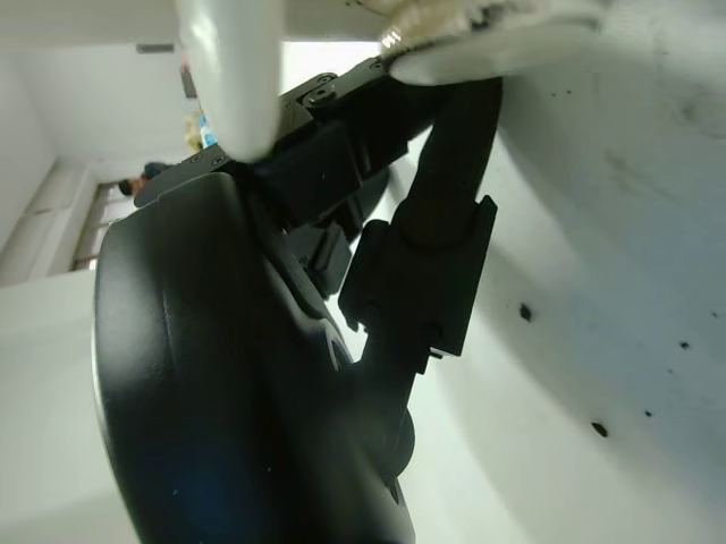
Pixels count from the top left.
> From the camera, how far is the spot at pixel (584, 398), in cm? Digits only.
9.6
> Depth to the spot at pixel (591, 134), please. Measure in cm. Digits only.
7.7
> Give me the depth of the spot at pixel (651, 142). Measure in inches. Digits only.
2.7
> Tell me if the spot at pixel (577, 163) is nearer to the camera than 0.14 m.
yes
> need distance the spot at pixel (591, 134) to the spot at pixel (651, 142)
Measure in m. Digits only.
0.013
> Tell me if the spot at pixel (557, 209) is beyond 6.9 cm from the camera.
yes
